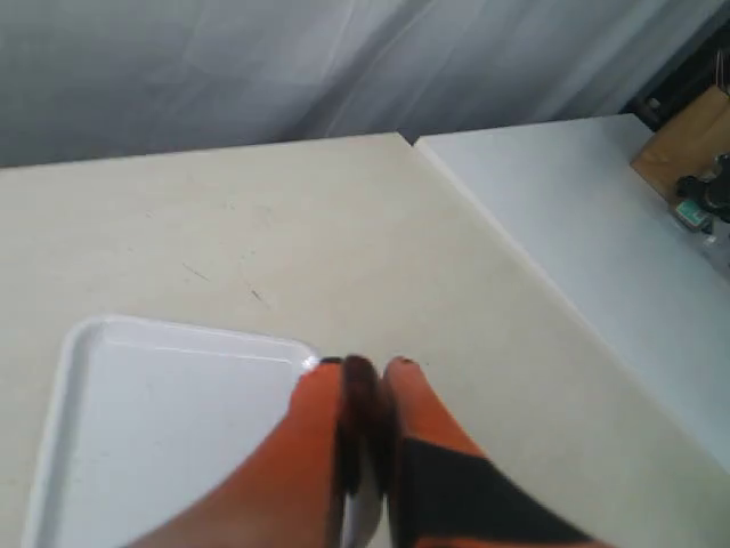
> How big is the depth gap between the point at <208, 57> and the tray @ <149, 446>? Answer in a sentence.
It's 29 cm farther away.
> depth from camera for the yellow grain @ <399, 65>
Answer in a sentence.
I don't see a yellow grain.
